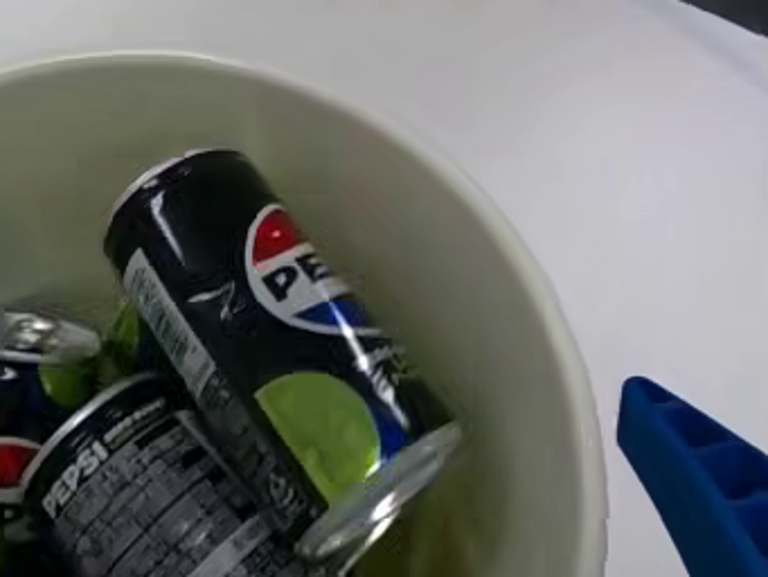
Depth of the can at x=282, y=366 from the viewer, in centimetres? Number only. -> 22.1
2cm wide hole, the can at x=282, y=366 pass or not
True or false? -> False.
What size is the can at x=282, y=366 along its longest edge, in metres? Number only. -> 0.112
